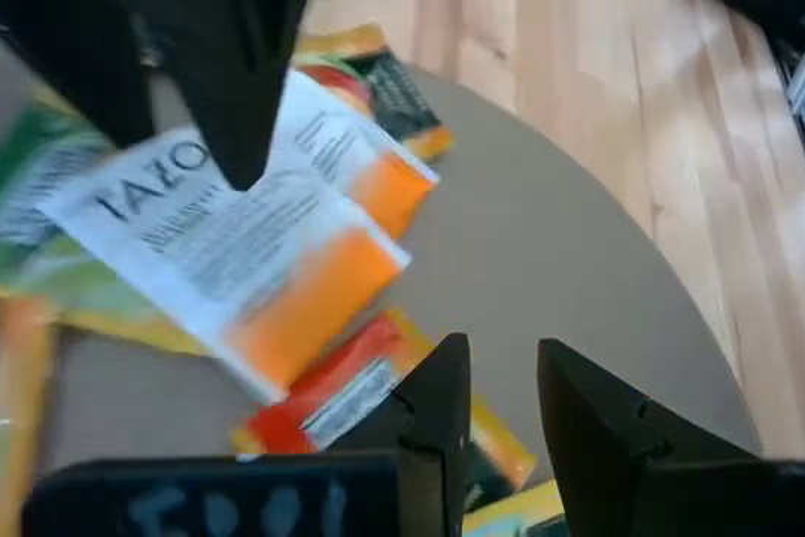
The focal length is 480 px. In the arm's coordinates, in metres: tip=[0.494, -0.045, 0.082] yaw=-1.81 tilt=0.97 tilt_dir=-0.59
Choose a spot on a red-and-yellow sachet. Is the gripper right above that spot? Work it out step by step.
Red-and-yellow sachet: at (336, 396)
Spot straight below the gripper: (416, 417)
Error right in the image ~ -0.027 m
Error up in the image ~ 0.003 m
Image right, in the arm's axes = (cos(yaw), sin(yaw)) = (cos(-1.81), sin(-1.81)) = (-0.237, -0.972)
Image up, in the arm's axes = (-sin(yaw), cos(yaw)) = (0.972, -0.237)
Move = error right * image right + error up * image up = -0.027 * (-0.237, -0.972) + 0.003 * (0.972, -0.237) = (0.009, 0.026) m
Goal = tip + move = (0.494, -0.045) + (0.009, 0.026) = (0.503, -0.019) m
Length of the move = sqrt(0.009**2 + 0.026**2) = 0.028 m
Lined up (within 0.02 m)? 0.028 >= 0.02, so no
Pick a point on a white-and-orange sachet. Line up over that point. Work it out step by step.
White-and-orange sachet: at (239, 254)
Spot straight below the gripper: (416, 417)
Error right in the image ~ -0.064 m
Error up in the image ~ 0.041 m
Image right, in the arm's axes = (cos(yaw), sin(yaw)) = (cos(-1.81), sin(-1.81)) = (-0.237, -0.972)
Image up, in the arm's axes = (-sin(yaw), cos(yaw)) = (0.972, -0.237)
Move = error right * image right + error up * image up = -0.064 * (-0.237, -0.972) + 0.041 * (0.972, -0.237) = (0.055, 0.052) m
Goal = tip + move = (0.494, -0.045) + (0.055, 0.052) = (0.549, 0.007) m
Length of the move = sqrt(0.055**2 + 0.052**2) = 0.076 m
Already lined up (within 0.02 m)? 0.076 >= 0.02, so no
